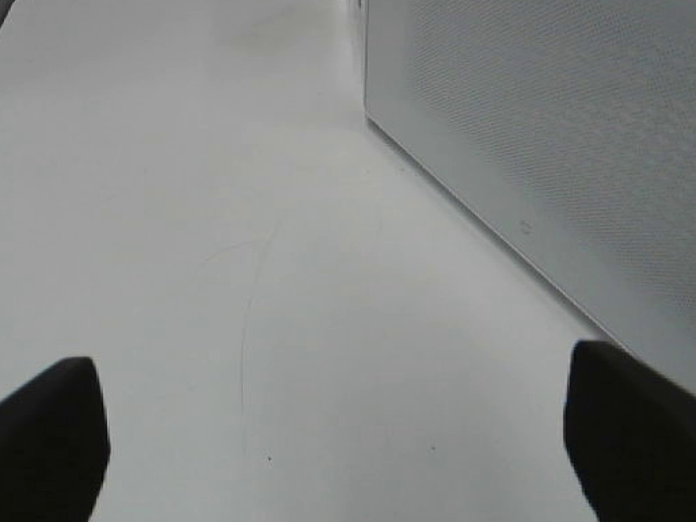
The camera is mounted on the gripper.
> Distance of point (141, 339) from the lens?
Close to 41.7 centimetres.
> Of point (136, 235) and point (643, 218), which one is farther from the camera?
Point (136, 235), by depth.
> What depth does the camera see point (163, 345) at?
I'd say 41.3 centimetres.
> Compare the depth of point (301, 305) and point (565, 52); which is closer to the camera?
Point (565, 52) is the nearer one.
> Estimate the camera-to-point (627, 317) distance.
Close to 39.4 centimetres.
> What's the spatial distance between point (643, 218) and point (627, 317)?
Looks like 7.3 centimetres.
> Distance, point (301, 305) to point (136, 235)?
That's roughly 13.6 centimetres.
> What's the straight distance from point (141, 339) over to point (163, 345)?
Estimated: 1.5 centimetres.
